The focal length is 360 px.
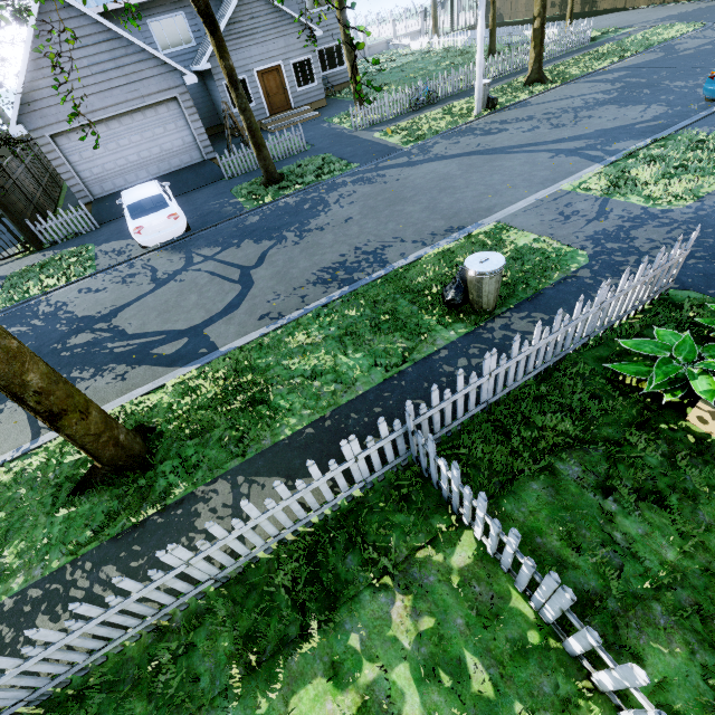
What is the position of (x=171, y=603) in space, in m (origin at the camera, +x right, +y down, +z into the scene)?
(-2.04, 2.70, 3.91)

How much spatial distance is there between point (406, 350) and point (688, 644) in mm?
4603

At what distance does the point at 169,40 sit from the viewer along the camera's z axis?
19359mm

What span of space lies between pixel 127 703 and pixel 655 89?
21.6m

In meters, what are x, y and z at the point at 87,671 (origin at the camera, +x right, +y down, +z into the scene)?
(-2.90, 3.38, 3.84)

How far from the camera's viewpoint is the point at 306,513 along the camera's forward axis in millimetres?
4602

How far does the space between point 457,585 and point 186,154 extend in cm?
1897

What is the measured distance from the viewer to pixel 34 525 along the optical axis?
17.3 ft

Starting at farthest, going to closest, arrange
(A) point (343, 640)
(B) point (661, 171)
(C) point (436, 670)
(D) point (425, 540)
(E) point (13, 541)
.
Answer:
(B) point (661, 171) → (E) point (13, 541) → (D) point (425, 540) → (A) point (343, 640) → (C) point (436, 670)

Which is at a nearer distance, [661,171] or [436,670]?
[436,670]

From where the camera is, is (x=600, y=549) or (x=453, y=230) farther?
(x=453, y=230)

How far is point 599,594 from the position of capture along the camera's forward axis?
338 centimetres

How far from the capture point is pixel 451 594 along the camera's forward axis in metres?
3.61

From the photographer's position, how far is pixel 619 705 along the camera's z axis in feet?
9.14

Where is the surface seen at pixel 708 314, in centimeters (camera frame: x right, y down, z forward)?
(535, -66, 545)

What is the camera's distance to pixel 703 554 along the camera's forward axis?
3453 mm

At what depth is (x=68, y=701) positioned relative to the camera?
3.62m

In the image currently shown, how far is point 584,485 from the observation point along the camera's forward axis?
410cm

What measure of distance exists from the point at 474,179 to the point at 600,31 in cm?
2258

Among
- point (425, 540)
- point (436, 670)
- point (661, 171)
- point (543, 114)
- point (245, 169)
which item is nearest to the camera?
point (436, 670)

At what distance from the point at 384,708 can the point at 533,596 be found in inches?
64.5

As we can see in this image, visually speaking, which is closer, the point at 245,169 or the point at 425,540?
the point at 425,540

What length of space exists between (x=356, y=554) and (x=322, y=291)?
5.77m
